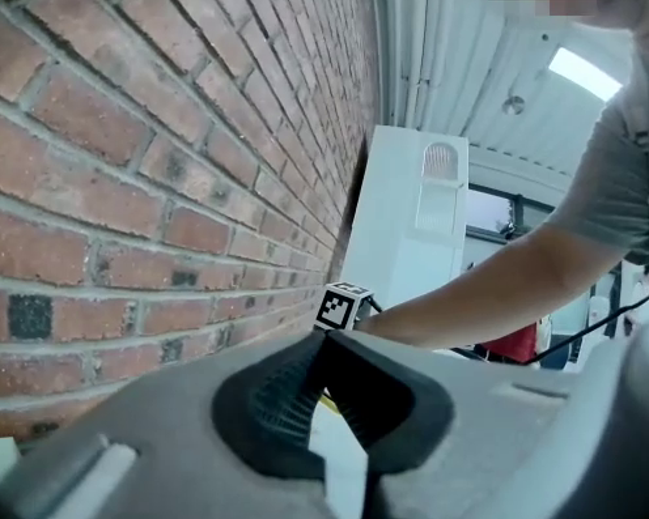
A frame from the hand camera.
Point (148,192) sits 0.16 m from the camera.
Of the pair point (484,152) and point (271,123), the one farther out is point (484,152).
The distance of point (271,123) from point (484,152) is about 2.86 m.
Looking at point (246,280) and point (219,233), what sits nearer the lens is point (219,233).
